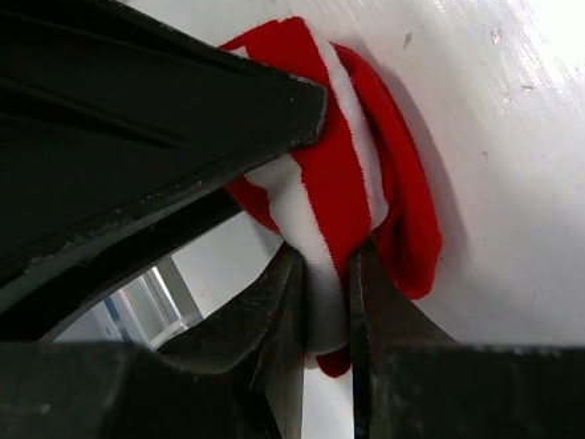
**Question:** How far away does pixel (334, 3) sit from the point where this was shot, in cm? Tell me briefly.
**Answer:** 14.3 centimeters from the camera.

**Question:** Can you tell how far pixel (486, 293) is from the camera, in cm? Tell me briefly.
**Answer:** 14.0 centimeters, roughly.

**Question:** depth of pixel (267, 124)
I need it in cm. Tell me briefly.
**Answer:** The camera is 11.6 centimeters from pixel (267, 124).

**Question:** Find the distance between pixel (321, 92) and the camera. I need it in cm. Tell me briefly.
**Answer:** Depth: 12.1 centimeters.

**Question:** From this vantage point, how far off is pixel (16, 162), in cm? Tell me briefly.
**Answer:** I'd say 10.2 centimeters.

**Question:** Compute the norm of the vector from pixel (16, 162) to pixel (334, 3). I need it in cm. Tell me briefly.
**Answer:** It's about 9.0 centimeters.

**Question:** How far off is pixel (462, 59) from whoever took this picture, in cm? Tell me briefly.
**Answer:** The depth is 12.2 centimeters.

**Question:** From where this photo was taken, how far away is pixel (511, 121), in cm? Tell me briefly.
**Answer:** It's about 11.9 centimeters away.

